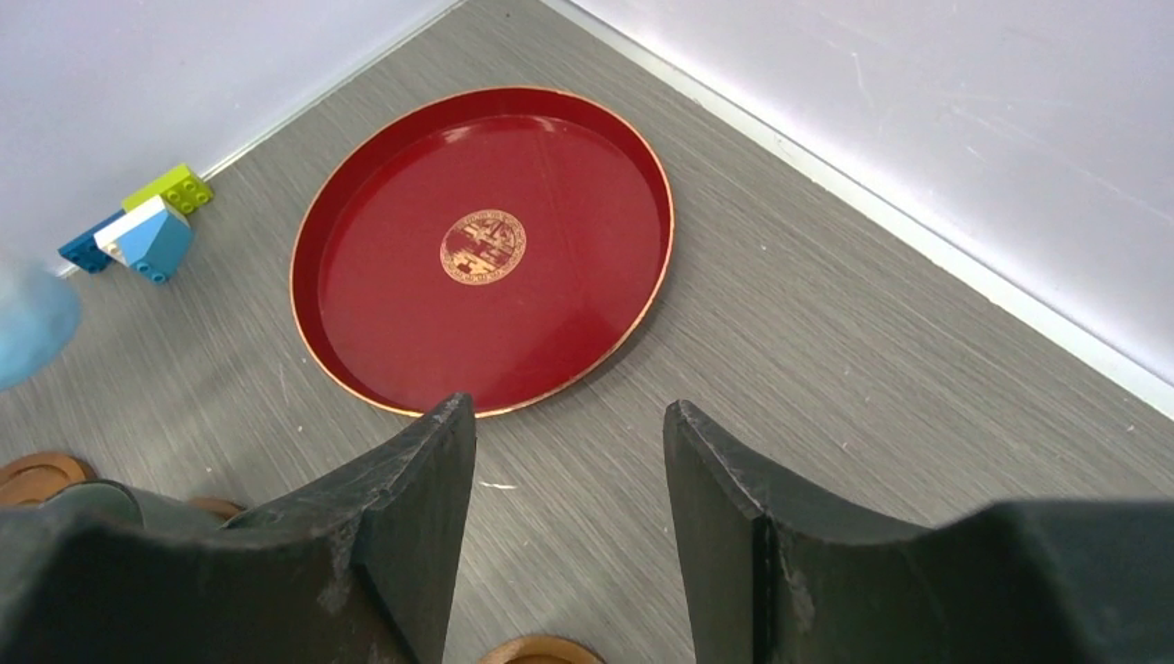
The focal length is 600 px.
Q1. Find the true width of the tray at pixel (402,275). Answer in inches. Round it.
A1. 12

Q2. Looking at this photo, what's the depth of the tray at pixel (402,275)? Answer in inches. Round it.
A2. 19

